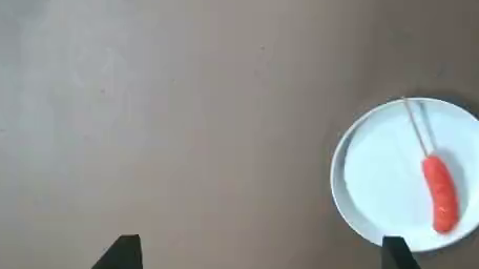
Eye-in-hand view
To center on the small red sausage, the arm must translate right.
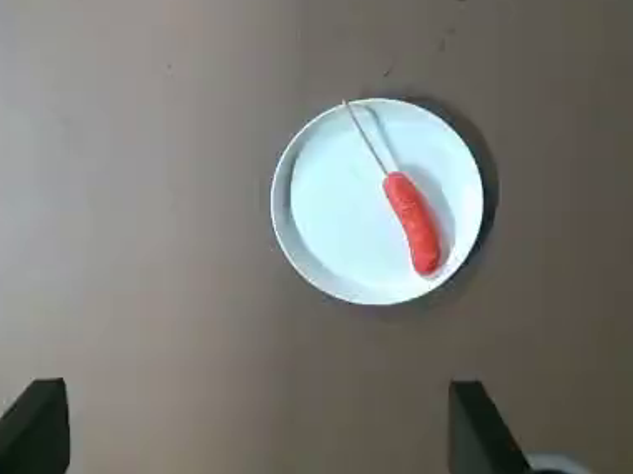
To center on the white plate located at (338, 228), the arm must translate right.
